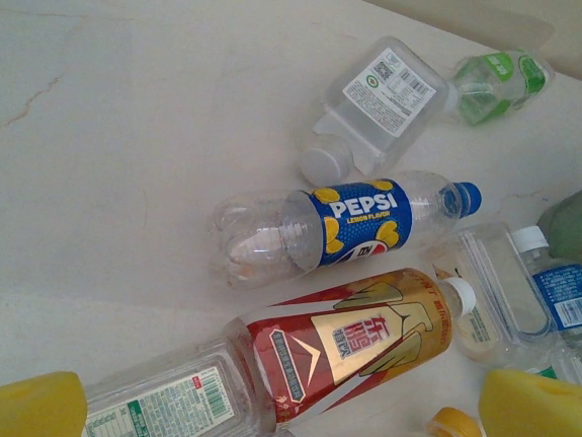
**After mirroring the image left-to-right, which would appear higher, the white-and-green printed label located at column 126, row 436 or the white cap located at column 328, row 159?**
the white cap

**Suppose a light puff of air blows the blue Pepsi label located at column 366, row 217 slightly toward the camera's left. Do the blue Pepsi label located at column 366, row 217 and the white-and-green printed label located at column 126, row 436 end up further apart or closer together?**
closer together

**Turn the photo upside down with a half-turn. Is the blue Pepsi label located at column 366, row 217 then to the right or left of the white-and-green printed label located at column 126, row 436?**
left

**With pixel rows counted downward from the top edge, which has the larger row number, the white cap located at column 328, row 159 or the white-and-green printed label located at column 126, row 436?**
the white-and-green printed label

